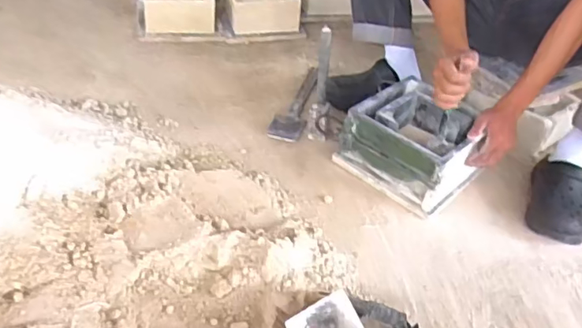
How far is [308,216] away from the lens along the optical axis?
1008 mm

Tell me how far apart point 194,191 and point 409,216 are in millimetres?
413

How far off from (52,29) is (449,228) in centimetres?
119.2

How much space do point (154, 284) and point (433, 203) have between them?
52.5 cm

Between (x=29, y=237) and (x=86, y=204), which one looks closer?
(x=29, y=237)

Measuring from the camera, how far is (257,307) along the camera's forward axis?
83.8cm

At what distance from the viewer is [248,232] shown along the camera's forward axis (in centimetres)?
90.7

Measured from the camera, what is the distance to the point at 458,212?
1.026 meters

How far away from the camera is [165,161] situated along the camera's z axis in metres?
1.106

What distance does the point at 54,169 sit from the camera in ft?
2.987

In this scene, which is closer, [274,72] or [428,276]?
[428,276]

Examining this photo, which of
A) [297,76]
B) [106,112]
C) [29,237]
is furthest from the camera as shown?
[297,76]

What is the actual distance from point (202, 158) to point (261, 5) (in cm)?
61.1

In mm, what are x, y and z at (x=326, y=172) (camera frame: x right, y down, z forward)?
(73, 17, 1102)

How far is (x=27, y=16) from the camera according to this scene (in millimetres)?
1538

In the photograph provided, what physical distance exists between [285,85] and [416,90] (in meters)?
0.358

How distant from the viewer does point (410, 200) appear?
1024mm

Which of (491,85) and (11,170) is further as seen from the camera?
(491,85)

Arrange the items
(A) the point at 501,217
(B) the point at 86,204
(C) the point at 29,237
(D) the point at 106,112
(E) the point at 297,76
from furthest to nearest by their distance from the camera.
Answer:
(E) the point at 297,76, (D) the point at 106,112, (A) the point at 501,217, (B) the point at 86,204, (C) the point at 29,237

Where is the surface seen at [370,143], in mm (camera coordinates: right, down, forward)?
(157, -40, 1056)

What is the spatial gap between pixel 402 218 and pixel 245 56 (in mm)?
711

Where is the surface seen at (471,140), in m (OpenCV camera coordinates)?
(0.344, -0.044, 1.014)

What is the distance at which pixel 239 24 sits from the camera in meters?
1.557
